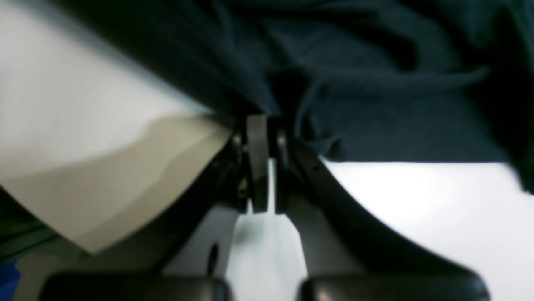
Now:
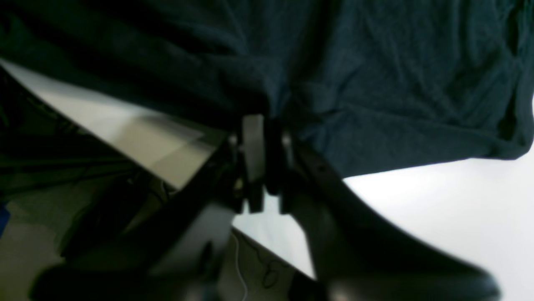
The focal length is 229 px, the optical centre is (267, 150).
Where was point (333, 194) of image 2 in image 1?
on the gripper
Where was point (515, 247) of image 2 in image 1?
out of view
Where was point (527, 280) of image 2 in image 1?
out of view
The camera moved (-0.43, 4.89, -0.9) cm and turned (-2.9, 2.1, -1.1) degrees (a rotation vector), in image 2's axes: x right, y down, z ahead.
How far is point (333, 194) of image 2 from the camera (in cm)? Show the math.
In image 1: it moves with the camera, so can't triangulate
Depth by eye ≈ 6.8 cm
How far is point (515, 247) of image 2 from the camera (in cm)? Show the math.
In image 1: out of view, so can't triangulate
Depth by eye ≈ 17.3 cm
